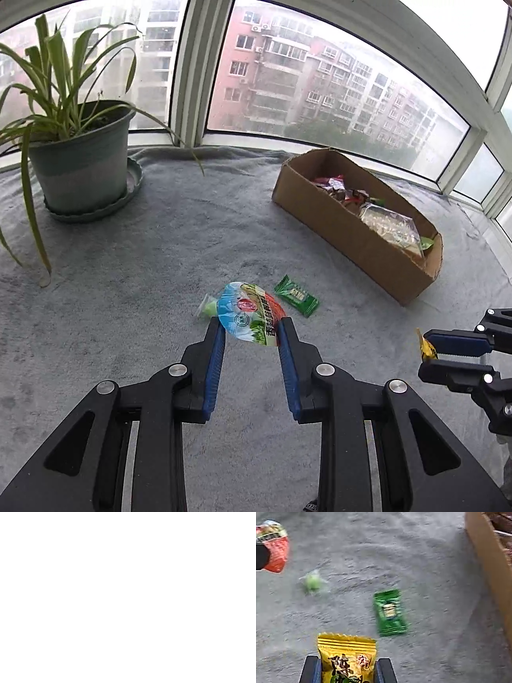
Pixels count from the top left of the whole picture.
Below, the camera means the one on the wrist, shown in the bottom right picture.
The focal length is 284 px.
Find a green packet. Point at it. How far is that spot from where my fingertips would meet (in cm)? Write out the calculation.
Where the fingertips would meet: at (346, 672), depth ≈ 12.9 cm
Green packet: at (390, 613), depth ≈ 25.8 cm
Ahead = object depth - fingertip depth = 25.8 - 12.9 = 12.9 cm
Right of the fingertips ≈ 4.1 cm
Down from the fingertips ≈ -1.9 cm
Distance = √(ahead² + right² + down²) = √(12.9² + 4.1² + (-1.9)²) = 13.7 cm
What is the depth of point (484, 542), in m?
0.256
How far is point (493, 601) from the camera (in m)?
0.251
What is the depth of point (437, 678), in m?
0.215
